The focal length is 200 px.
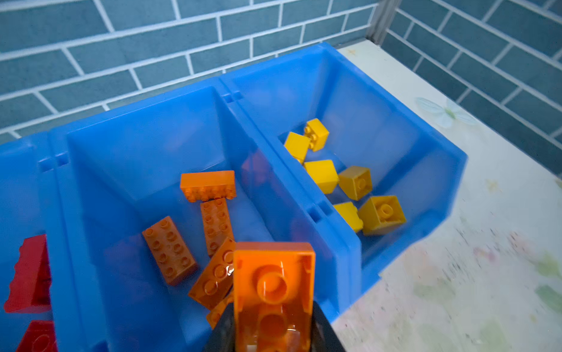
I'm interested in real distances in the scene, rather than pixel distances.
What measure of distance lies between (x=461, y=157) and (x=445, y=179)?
0.88 inches

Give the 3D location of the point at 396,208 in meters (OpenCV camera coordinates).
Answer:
(0.135, 0.036, 0.242)

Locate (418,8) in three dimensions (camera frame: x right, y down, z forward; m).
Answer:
(0.294, -0.335, 0.475)

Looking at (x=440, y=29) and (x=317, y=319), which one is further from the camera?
(x=440, y=29)

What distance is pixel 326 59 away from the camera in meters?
0.27

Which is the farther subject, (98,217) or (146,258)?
(146,258)

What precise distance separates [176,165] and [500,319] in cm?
41.4

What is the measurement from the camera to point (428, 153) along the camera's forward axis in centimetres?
20.8

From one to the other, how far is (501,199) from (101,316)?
49.0cm

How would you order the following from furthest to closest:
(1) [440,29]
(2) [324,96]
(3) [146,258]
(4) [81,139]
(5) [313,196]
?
(1) [440,29] → (2) [324,96] → (3) [146,258] → (4) [81,139] → (5) [313,196]

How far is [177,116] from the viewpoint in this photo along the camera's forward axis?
0.21m

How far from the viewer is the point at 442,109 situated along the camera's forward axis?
42.2 centimetres

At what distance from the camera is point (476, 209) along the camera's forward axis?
308 mm

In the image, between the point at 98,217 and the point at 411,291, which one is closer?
the point at 98,217

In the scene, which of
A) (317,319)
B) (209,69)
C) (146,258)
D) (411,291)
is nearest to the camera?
(317,319)

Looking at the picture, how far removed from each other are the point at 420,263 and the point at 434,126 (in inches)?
10.10

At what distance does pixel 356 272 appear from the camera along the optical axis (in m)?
0.14

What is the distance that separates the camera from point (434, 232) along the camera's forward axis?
0.28 metres

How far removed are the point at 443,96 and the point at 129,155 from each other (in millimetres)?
560

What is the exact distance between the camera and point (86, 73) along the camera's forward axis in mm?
283

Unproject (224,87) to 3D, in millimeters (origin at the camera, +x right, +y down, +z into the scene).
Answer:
(-59, -83, 210)

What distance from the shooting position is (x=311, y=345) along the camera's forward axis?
3.12 inches

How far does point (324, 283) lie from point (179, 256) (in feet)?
0.49
